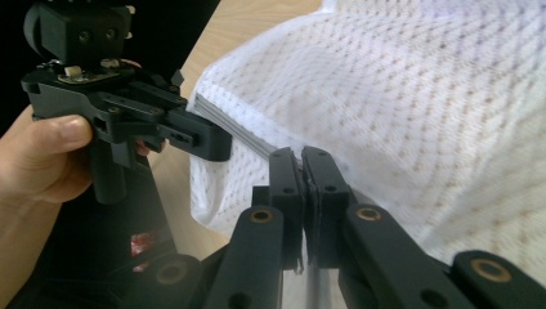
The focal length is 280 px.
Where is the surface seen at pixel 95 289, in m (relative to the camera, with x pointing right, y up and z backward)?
(-0.732, -0.560, -1.151)

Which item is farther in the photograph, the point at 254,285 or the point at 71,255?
the point at 71,255

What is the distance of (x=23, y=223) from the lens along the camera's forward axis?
0.211 metres

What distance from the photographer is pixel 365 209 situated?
0.071m

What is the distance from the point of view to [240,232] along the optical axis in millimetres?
63

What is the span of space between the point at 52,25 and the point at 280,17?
0.595 feet

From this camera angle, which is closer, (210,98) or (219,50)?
(210,98)

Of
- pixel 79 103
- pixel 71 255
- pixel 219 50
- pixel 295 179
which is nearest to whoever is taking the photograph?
pixel 295 179

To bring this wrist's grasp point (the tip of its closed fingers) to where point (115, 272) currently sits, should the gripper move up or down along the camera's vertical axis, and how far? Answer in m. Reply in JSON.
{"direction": "down", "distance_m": 0.538}

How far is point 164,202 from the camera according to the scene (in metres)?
0.311

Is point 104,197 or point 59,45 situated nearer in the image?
point 59,45

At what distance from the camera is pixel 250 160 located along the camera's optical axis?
0.153 m

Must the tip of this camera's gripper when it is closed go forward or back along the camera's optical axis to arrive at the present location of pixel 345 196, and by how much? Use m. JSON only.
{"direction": "back", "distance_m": 0.038}

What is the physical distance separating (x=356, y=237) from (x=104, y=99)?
138 millimetres

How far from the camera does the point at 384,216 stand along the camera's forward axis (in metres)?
0.067

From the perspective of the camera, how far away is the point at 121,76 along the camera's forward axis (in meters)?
0.168

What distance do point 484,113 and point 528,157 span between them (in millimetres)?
22

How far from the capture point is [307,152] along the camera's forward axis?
98 mm

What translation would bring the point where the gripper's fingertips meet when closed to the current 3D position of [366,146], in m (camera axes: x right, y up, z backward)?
(0.030, 0.010, -0.004)

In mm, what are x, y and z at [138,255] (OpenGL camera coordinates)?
(-664, -503, -1379)

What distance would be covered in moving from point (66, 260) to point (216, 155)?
4.529ft

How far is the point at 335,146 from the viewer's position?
0.120 metres

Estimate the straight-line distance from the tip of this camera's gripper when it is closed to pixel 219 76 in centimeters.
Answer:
7.2

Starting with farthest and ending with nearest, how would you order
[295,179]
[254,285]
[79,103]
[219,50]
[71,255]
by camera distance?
[71,255]
[219,50]
[79,103]
[295,179]
[254,285]

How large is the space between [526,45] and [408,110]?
4.5 centimetres

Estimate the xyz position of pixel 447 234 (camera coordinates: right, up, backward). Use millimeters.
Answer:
(63, -29, -100)
